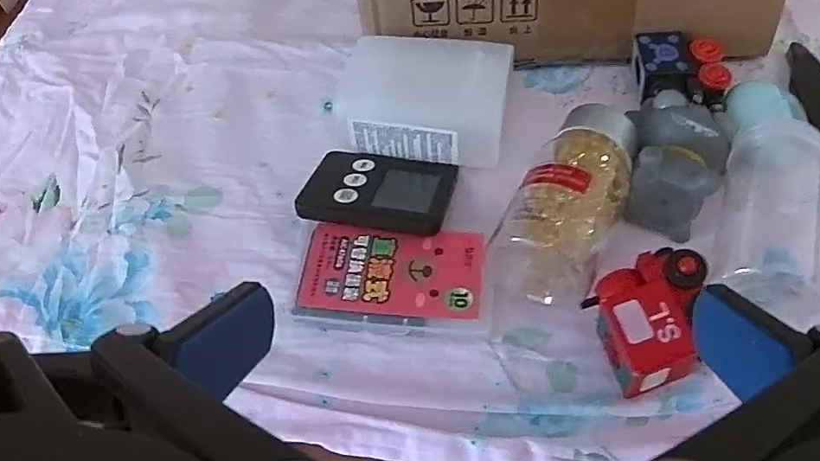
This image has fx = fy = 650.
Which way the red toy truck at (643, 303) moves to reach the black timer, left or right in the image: left.
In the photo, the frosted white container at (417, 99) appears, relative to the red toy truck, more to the left.
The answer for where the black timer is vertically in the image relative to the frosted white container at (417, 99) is down.
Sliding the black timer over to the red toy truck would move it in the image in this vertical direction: down.
